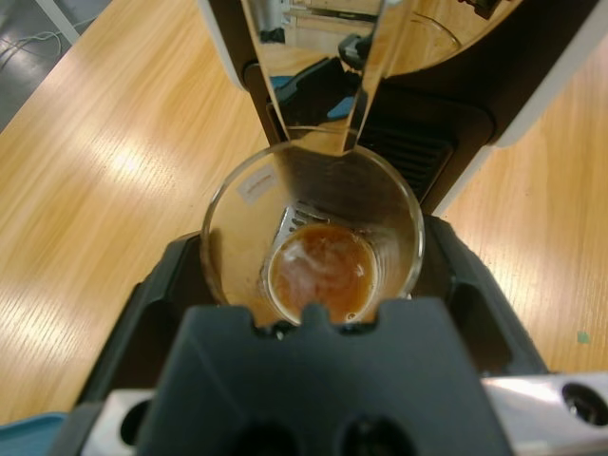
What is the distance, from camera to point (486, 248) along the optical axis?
0.631ft

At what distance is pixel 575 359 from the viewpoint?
0.166 metres

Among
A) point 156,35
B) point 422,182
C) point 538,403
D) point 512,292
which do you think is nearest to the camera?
point 538,403

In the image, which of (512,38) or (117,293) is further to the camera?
(117,293)

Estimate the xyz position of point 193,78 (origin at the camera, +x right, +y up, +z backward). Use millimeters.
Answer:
(-112, 160, -268)

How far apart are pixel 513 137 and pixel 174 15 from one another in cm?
37.2

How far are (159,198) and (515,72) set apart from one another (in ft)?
0.776

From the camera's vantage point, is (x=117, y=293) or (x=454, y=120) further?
(x=117, y=293)

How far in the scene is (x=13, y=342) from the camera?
0.200m

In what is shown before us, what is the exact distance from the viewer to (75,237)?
224 millimetres

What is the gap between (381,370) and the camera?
46 mm

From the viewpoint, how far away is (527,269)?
0.608ft

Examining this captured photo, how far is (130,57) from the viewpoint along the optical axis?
286 mm

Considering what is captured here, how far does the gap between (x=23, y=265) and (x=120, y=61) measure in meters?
0.219

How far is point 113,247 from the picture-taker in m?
0.218

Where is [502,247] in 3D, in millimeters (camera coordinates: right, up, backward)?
(130, -1, -192)

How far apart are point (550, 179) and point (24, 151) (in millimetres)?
453
